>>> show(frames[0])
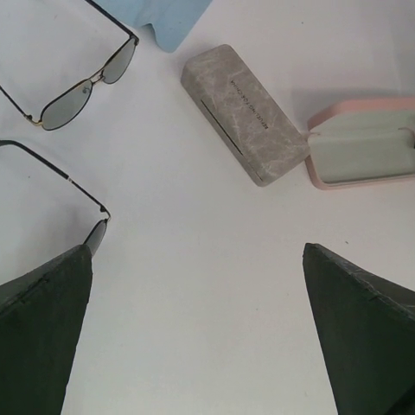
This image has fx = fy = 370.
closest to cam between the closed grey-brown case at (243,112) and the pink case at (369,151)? The closed grey-brown case
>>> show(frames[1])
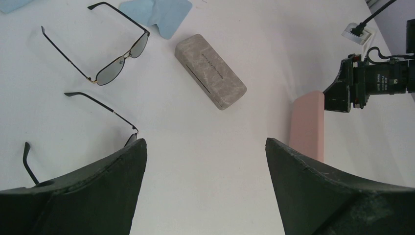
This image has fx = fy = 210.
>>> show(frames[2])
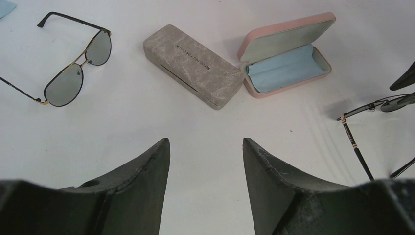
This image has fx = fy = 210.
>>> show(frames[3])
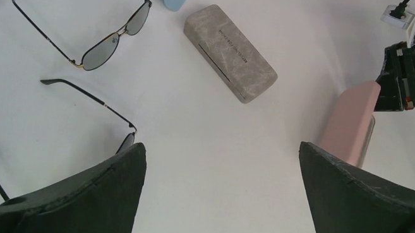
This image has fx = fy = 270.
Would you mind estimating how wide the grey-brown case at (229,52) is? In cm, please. 7 cm
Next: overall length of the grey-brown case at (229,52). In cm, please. 16 cm
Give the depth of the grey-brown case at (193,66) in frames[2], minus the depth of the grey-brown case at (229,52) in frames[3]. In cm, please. -9 cm
